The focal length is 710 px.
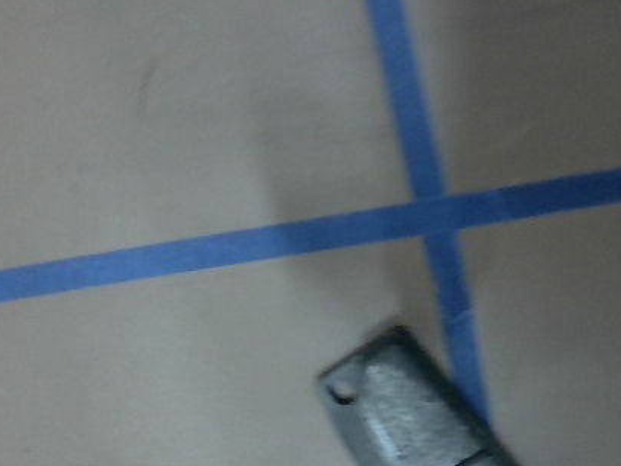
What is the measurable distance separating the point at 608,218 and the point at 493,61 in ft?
0.18

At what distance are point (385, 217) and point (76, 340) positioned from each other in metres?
0.10

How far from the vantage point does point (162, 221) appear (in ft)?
0.70

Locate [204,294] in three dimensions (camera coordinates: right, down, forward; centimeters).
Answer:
(-3.2, 1.9, 21.6)

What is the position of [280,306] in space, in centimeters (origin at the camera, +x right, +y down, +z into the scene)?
(-0.9, 2.2, 21.4)

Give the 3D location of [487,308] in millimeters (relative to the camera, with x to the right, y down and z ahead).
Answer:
(53, 22, 206)

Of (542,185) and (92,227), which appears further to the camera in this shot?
(92,227)

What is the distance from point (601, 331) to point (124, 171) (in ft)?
0.48

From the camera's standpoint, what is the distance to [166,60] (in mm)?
200

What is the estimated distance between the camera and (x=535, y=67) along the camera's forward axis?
18.8 centimetres

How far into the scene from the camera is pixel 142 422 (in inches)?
9.05

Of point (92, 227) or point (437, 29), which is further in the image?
point (92, 227)

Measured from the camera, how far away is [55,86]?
0.21 meters

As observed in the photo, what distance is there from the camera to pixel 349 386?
0.21 meters

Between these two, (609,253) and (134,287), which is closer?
(609,253)

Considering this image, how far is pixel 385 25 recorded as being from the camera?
0.625ft

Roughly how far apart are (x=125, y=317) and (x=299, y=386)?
57 mm

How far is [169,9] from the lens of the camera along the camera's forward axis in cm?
19.7

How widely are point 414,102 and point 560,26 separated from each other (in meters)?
0.04

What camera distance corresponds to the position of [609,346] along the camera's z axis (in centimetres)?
20.3

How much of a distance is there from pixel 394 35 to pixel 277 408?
0.12 m
